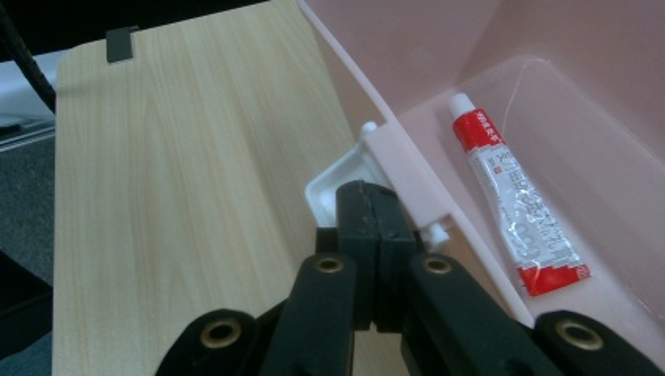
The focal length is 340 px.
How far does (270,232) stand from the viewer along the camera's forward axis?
209mm

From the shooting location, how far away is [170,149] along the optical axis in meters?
0.242

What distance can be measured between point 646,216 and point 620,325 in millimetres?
69

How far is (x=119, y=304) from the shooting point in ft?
0.616

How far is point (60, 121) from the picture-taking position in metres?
0.255

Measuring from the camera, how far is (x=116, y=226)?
21.2cm

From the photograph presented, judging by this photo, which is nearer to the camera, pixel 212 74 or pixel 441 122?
pixel 441 122

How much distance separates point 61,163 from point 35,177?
108.1cm

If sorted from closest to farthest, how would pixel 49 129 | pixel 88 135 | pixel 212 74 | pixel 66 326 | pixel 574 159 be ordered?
1. pixel 66 326
2. pixel 574 159
3. pixel 88 135
4. pixel 212 74
5. pixel 49 129

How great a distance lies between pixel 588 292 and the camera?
0.628 ft

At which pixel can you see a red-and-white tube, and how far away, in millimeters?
(515, 207), 200 millimeters

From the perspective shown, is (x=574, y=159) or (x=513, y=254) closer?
(x=513, y=254)

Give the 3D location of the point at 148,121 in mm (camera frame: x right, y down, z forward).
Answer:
(-137, -50, 254)

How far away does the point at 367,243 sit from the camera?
0.076 metres

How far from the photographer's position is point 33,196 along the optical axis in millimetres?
1006

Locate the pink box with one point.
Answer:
(596, 118)

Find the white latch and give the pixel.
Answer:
(333, 184)

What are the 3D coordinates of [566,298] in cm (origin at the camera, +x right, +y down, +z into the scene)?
(13.2, 6.2, 18.9)

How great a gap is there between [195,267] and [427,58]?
0.657 ft

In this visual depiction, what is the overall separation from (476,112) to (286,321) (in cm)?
21.1
